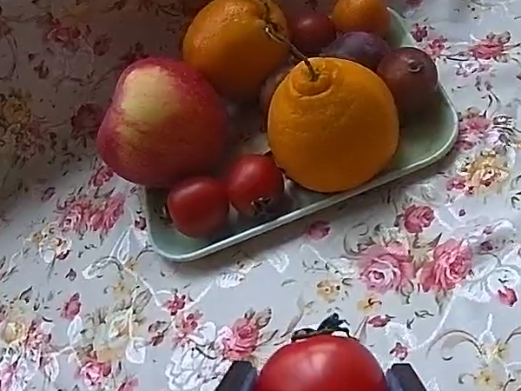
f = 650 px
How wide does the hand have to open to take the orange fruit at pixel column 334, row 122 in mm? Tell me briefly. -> Best guess: 66 mm.
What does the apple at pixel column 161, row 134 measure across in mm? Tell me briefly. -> 68 mm or so.
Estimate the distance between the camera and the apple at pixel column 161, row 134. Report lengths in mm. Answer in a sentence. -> The apple at pixel column 161, row 134 sits about 334 mm away.
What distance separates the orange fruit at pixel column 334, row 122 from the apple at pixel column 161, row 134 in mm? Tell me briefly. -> Estimated: 95 mm.
